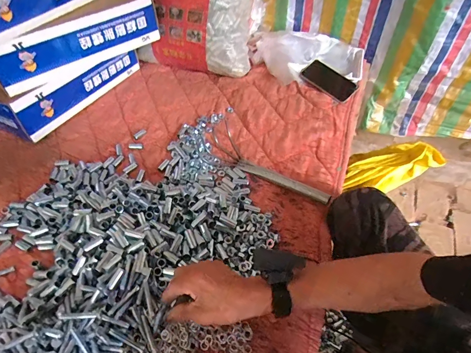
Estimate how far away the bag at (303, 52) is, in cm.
94.0
